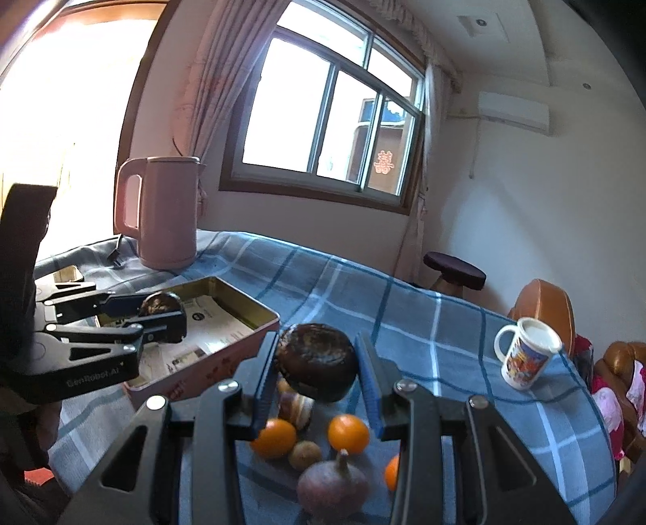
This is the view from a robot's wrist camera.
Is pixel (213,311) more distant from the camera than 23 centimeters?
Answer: Yes.
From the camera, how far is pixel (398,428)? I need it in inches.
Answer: Roughly 2.5 inches.
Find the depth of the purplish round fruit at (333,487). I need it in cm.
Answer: Roughly 11.7 centimeters.
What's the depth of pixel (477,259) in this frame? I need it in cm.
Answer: Roughly 209.1 centimeters.
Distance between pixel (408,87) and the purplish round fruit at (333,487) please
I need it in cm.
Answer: Roughly 283.4 centimeters.
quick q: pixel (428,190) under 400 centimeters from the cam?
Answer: Yes.
